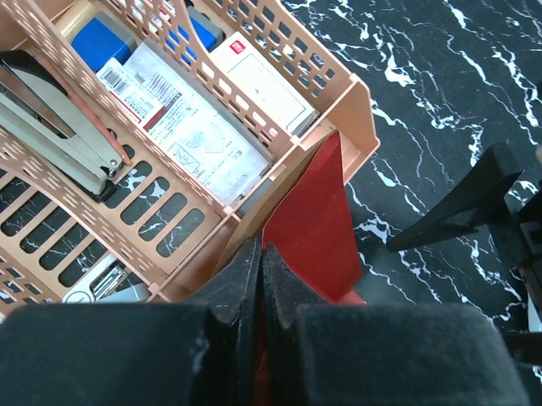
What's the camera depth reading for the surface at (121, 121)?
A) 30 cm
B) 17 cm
A)
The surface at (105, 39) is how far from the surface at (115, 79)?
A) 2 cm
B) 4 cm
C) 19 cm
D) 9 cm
B)
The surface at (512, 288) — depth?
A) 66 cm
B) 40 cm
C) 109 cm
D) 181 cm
B)
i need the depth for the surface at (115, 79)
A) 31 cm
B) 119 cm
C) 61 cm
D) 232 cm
A)
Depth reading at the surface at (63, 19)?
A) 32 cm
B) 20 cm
A)
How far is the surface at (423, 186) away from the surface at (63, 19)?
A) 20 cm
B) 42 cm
B)
